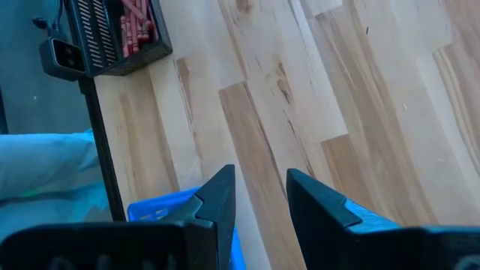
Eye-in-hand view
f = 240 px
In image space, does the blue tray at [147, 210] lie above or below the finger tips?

Below.

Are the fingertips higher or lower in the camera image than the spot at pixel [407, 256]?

Higher.

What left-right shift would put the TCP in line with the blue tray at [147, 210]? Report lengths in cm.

Left by 12.0 centimeters.

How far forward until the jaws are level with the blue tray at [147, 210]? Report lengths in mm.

129 millimeters.

